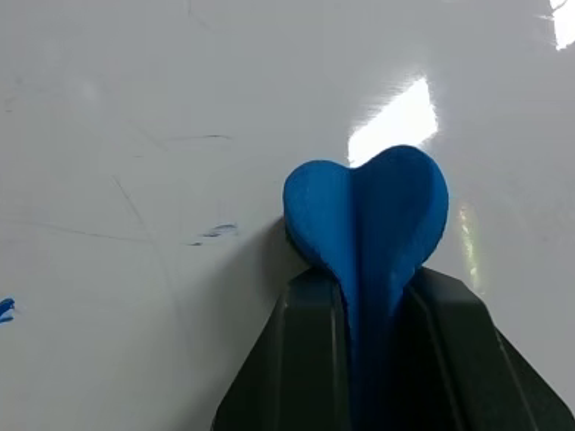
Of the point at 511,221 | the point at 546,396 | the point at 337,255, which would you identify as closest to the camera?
the point at 546,396

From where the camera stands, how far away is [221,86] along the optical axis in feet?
0.395

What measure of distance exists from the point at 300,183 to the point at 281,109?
0.028 meters

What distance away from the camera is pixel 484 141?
0.392 ft

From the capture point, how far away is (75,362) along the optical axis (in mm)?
98

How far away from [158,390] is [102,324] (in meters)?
0.015

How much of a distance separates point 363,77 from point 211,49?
1.30 inches

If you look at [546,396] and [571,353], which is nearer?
[546,396]

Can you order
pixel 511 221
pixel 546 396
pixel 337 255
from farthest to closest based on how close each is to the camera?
pixel 511 221 → pixel 337 255 → pixel 546 396

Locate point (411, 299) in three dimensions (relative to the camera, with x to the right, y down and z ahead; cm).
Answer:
(1.7, 1.2, 8.1)

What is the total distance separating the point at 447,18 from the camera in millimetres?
131

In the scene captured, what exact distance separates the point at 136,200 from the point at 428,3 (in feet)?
0.260

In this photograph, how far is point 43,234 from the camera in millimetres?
106

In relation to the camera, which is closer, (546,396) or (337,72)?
(546,396)

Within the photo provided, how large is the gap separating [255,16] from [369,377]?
0.083 metres

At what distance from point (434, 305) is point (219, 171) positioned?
0.178 ft

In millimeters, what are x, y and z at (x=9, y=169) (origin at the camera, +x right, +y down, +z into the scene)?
(-53, -9, 110)

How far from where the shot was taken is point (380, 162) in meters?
0.101

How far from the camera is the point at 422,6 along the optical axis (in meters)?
0.132

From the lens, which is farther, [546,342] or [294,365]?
[546,342]

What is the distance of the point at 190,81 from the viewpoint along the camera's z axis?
120 millimetres

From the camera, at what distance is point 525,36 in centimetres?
13.0

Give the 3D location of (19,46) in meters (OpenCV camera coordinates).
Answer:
(-0.055, -0.035, 0.120)
